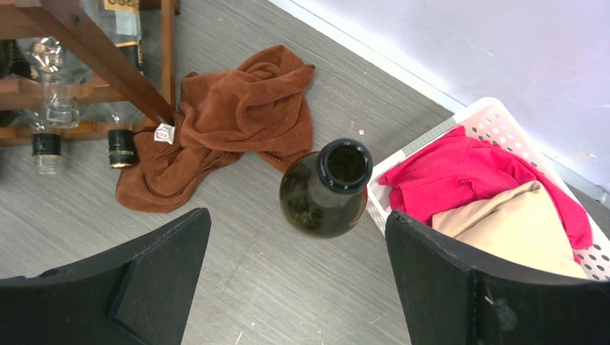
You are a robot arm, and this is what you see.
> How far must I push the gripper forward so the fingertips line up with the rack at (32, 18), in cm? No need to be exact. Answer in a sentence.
Along the gripper's pointing direction, the rack at (32, 18) lies ahead of the fingertips by 13 cm.
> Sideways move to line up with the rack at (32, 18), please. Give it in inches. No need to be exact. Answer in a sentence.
The left-right offset of the rack at (32, 18) with respect to the end effector is 7 in left.
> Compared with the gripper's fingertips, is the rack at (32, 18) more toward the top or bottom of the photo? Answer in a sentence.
The rack at (32, 18) is closer to the top edge than the gripper's fingertips.
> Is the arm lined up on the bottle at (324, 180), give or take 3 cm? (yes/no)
yes
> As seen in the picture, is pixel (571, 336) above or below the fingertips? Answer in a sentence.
In the picture, pixel (571, 336) is below the fingertips.
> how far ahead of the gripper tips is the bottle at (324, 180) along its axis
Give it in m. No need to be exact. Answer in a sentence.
Depth-wise, along the approach, the bottle at (324, 180) lies in front of the fingers by 0.02 m.
